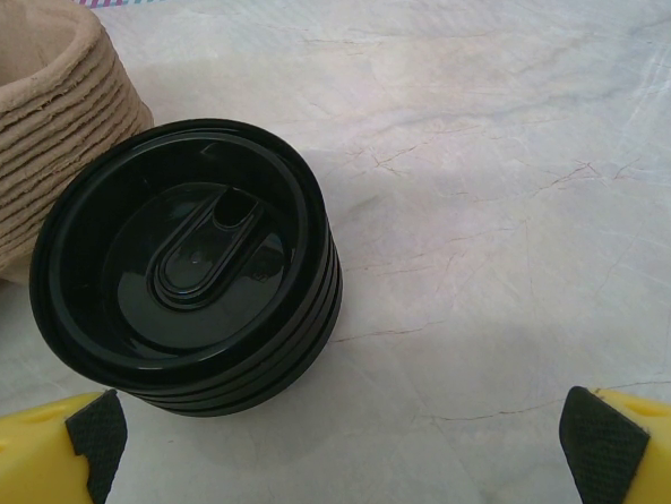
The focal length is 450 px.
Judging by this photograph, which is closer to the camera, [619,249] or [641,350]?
[641,350]

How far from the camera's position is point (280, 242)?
0.480 feet

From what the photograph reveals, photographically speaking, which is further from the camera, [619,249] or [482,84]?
[482,84]

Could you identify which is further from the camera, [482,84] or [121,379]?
[482,84]

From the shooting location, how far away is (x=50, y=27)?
0.544ft

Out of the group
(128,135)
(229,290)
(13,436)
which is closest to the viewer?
(13,436)

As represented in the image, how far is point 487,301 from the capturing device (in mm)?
172

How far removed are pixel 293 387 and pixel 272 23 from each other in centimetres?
27.7

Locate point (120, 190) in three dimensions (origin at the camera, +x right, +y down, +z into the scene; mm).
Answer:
(-72, -20, 148)

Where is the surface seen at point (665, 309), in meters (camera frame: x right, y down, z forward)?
(0.121, 0.021, 0.162)

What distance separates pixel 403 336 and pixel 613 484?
9.3 centimetres

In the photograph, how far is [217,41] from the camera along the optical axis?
319 millimetres

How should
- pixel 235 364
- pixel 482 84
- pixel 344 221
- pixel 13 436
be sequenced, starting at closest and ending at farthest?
pixel 13 436 < pixel 235 364 < pixel 344 221 < pixel 482 84

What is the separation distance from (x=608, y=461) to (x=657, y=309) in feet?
0.361

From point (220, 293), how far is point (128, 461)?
0.068 m

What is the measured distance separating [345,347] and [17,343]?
13.7cm

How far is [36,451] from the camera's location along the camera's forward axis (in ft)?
0.225

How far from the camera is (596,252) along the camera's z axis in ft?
0.589

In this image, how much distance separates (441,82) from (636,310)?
0.163m

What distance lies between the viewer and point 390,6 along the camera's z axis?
0.322 meters

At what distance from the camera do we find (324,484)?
0.140 m

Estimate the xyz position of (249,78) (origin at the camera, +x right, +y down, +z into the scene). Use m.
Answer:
(-0.055, -0.111, 0.284)

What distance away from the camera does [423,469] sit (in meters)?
0.140
